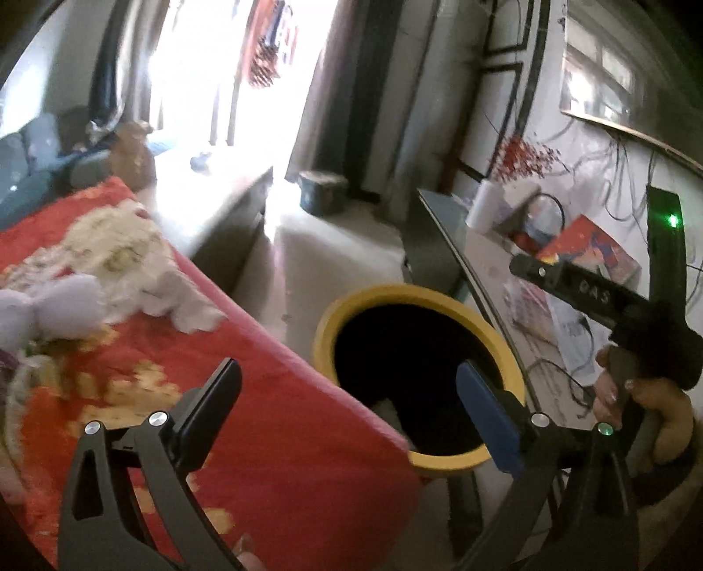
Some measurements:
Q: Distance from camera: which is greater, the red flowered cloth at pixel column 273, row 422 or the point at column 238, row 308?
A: The point at column 238, row 308 is further away.
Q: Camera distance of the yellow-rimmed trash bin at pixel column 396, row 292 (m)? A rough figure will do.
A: I'd say 0.39 m.
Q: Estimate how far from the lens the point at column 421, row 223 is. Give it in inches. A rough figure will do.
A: Somewhere near 43 in.
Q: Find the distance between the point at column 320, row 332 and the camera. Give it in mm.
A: Estimated at 295 mm.
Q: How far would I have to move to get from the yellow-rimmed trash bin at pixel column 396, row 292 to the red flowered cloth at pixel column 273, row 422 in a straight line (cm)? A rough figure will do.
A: I'd say 28 cm.
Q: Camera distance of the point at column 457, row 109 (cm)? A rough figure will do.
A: Close to 136 cm.
